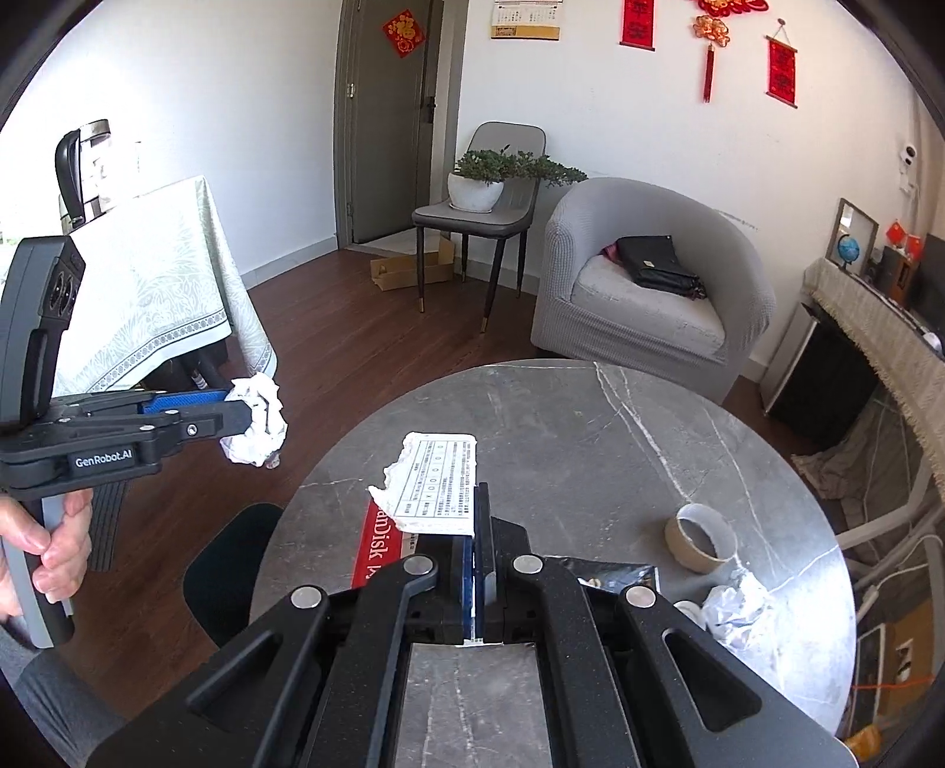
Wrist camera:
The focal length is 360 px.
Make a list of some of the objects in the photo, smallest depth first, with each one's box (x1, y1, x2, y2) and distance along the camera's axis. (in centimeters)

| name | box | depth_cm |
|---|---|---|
| red SanDisk package | [351, 499, 418, 588] | 12.9 |
| black plastic packet | [543, 557, 660, 594] | 17.5 |
| beige tape roll | [664, 503, 737, 574] | 20.1 |
| gray chair | [531, 178, 775, 403] | 97.9 |
| black bag | [616, 236, 706, 299] | 105.0 |
| potted green plant | [448, 146, 587, 213] | 117.7 |
| gray chair | [412, 122, 546, 332] | 127.0 |
| cardboard box | [370, 237, 455, 291] | 166.0 |

